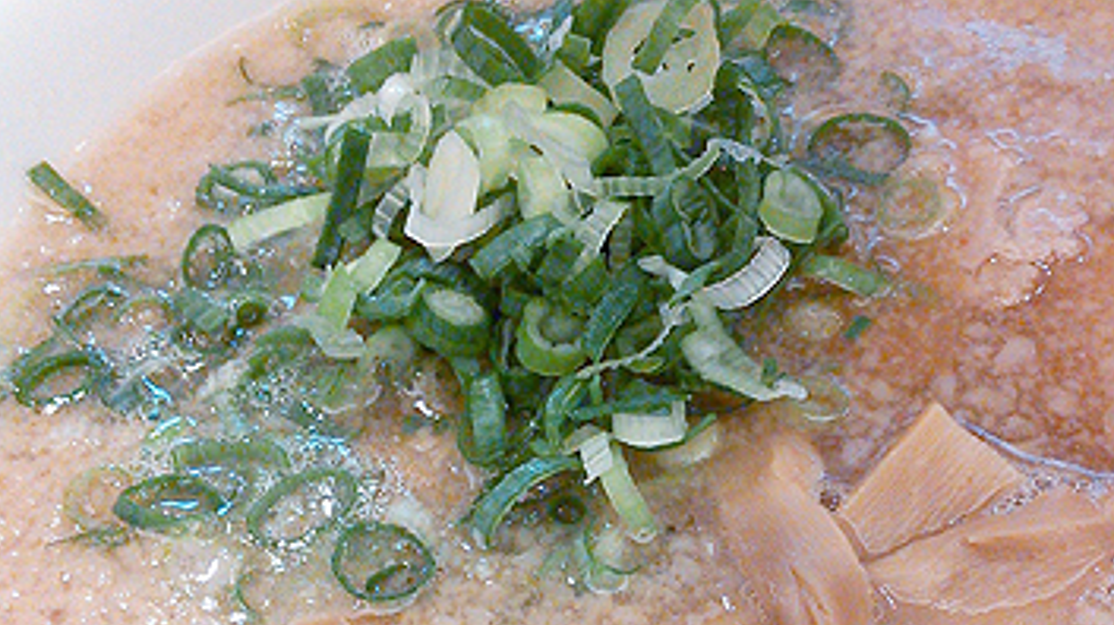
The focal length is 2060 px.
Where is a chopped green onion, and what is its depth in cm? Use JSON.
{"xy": [168, 503], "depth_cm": 26.4}
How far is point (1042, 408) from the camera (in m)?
0.27
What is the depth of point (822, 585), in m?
0.25
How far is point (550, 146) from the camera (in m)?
0.27
